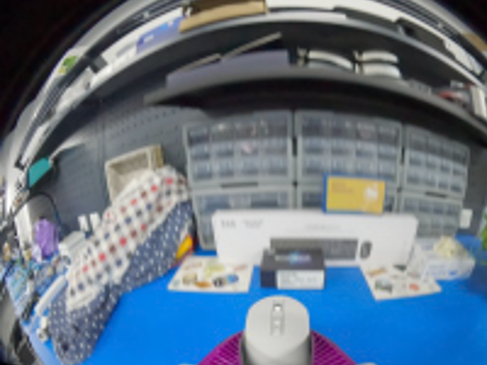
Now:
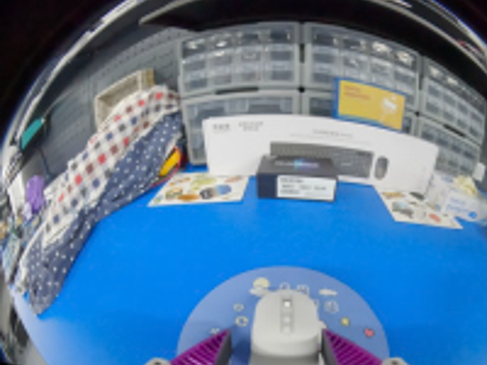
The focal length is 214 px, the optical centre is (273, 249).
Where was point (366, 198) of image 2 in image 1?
[352, 280]
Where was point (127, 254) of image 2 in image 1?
[156, 332]
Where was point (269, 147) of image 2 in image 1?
[269, 242]
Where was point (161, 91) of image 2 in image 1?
[171, 176]
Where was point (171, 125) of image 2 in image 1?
[183, 213]
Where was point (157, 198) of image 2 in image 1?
[174, 281]
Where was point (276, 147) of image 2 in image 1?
[275, 242]
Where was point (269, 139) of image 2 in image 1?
[268, 235]
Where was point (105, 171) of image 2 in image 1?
[127, 253]
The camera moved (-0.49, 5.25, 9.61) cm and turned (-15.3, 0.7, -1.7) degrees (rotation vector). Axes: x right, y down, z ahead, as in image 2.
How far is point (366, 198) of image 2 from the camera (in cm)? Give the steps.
Match in image 1: (352, 280)
Lens distortion: too large to triangulate
Depth: about 39.8 cm
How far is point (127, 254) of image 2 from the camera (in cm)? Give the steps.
Match in image 1: (156, 332)
Lens distortion: too large to triangulate
Depth: about 28.9 cm
